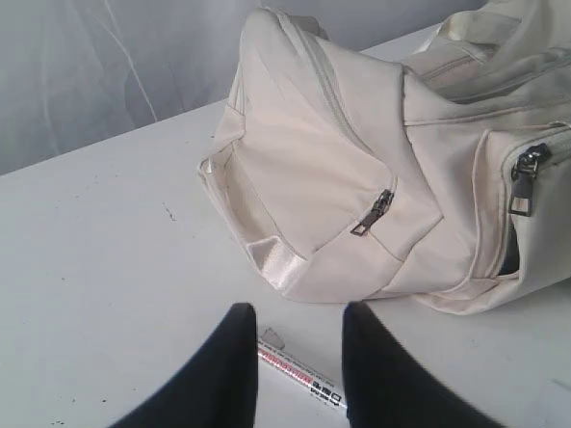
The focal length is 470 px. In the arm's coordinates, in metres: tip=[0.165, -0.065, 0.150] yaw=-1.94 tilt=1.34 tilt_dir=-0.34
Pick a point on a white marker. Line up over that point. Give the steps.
White marker: pixel (302, 375)
Going straight down, the gripper lands: below the image
Error right in the image: about -0.013 m
Error up in the image: about 0.103 m
Image right, in the arm's axes = (cos(yaw), sin(yaw)) = (cos(-1.94), sin(-1.94)) = (-0.361, -0.933)
Image up, in the arm's axes = (-sin(yaw), cos(yaw)) = (0.933, -0.361)
Move = error right * image right + error up * image up = -0.013 * (-0.361, -0.933) + 0.103 * (0.933, -0.361) = (0.101, -0.025) m
Target = tip + move = (0.165, -0.065) + (0.101, -0.025) = (0.266, -0.090) m
Distance to move = sqrt(0.101^2 + (-0.025)^2) = 0.104 m
Lined up before the move (within 0.02 m)? 0.104 >= 0.02, so no
